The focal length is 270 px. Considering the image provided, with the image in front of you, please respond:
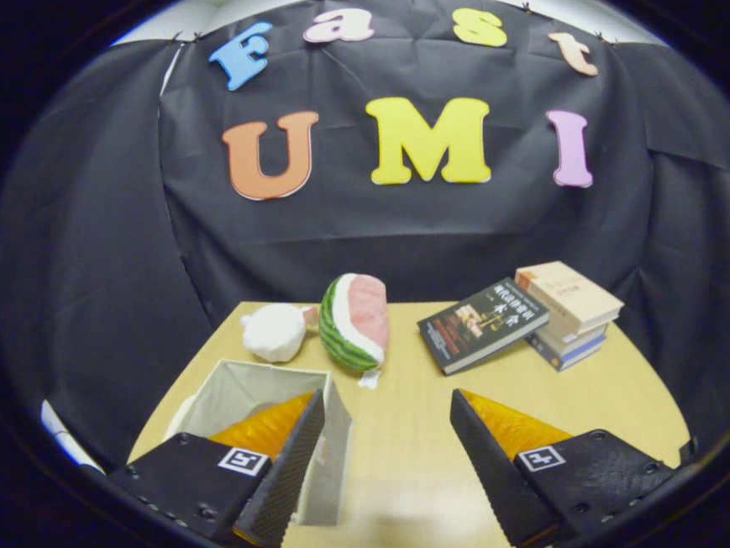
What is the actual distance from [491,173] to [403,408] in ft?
2.398

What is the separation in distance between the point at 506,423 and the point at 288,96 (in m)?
0.964

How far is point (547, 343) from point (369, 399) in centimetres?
40.3

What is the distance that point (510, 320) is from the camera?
0.492 metres

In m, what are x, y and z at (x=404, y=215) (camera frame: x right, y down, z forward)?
(0.112, -0.195, 0.766)

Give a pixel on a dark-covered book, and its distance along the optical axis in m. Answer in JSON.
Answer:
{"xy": [480, 324], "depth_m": 0.523}

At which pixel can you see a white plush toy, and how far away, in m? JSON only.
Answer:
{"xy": [275, 332], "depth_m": 0.537}

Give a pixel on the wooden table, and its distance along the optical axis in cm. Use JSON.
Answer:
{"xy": [403, 465], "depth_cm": 30.6}

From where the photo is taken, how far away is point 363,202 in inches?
30.14

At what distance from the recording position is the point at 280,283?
0.895 meters

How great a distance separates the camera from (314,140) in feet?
2.313

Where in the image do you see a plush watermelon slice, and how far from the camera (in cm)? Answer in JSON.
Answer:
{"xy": [354, 322], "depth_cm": 51.7}

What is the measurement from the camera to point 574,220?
69.1 cm

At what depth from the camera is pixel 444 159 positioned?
26.97 inches

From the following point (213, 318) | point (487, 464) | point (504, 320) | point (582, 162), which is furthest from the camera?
point (213, 318)

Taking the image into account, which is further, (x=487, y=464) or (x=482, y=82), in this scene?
(x=482, y=82)

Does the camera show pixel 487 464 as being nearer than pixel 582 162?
Yes

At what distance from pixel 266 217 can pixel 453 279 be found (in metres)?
0.636

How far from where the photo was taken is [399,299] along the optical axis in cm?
87.4

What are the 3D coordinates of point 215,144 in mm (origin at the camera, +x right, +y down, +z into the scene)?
(-531, -505, 718)

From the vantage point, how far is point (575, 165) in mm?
601
